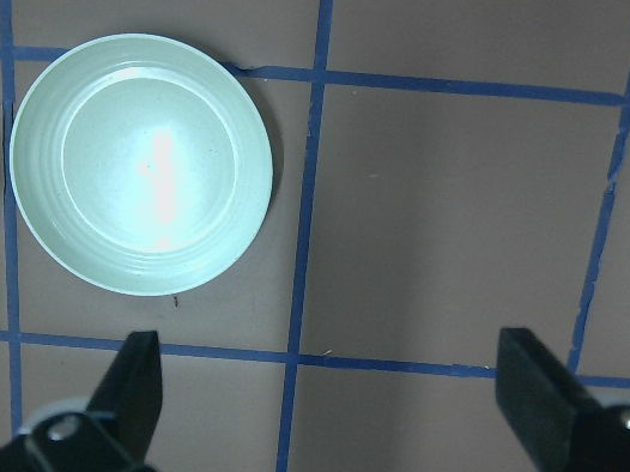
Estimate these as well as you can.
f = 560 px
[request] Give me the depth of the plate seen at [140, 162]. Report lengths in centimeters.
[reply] The plate seen at [140, 162] sits about 43.9 centimeters away.
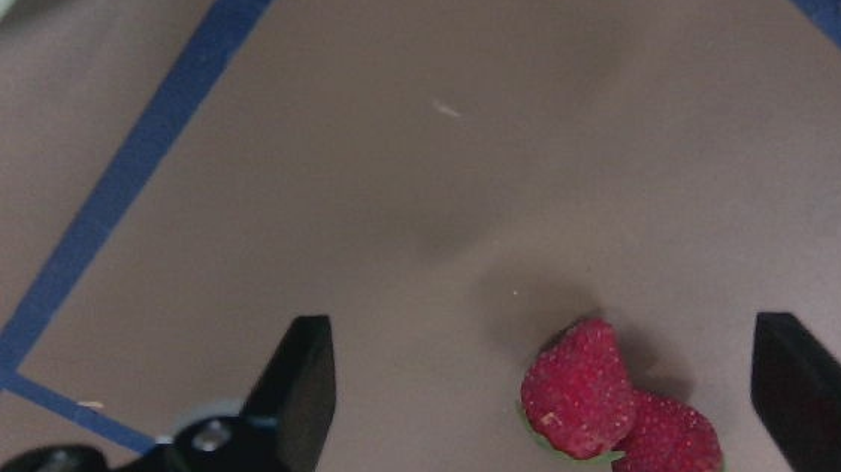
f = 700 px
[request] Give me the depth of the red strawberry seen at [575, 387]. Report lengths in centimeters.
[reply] The red strawberry seen at [575, 387] sits about 18.2 centimeters away.
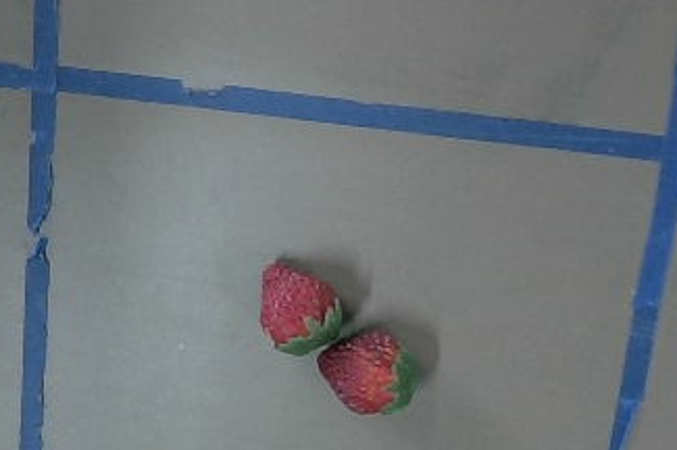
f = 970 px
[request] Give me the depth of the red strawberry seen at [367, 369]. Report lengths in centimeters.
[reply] The red strawberry seen at [367, 369] sits about 36.5 centimeters away.
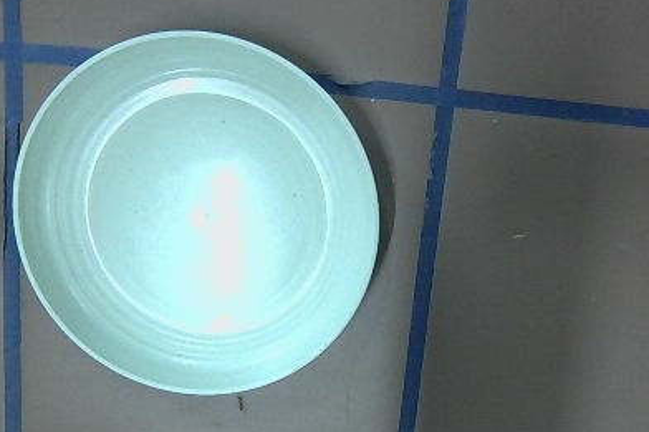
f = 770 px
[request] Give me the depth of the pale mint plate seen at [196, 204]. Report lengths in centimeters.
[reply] The pale mint plate seen at [196, 204] sits about 43.7 centimeters away.
